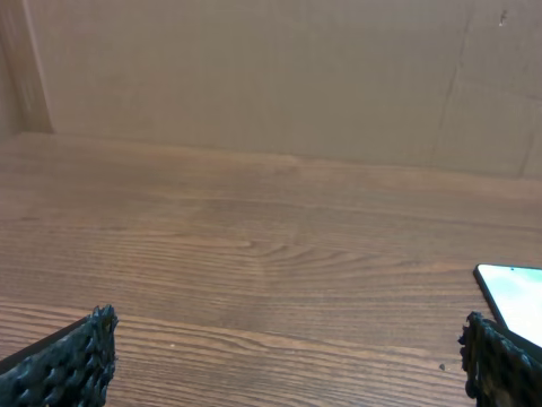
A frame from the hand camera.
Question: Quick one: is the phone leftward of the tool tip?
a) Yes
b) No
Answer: b

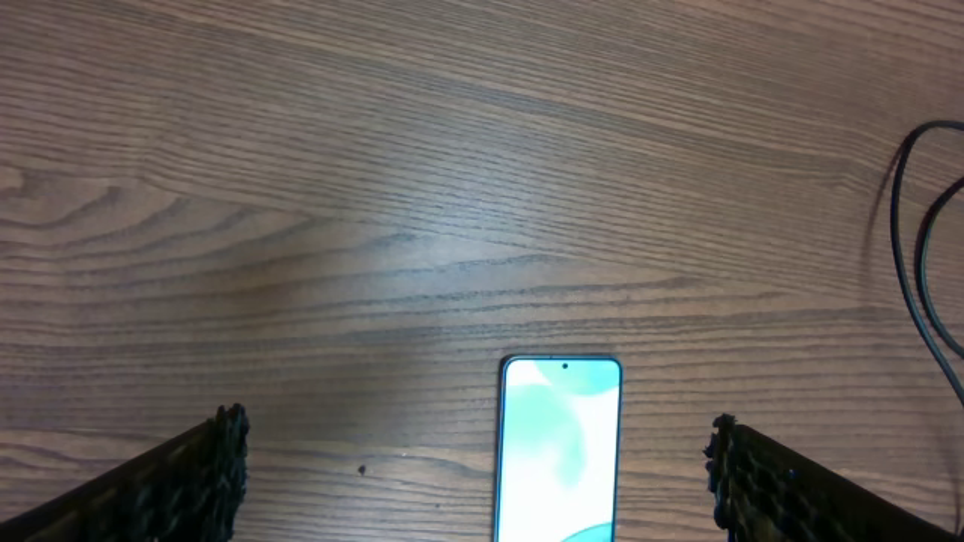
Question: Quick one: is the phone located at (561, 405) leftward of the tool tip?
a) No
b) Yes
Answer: a

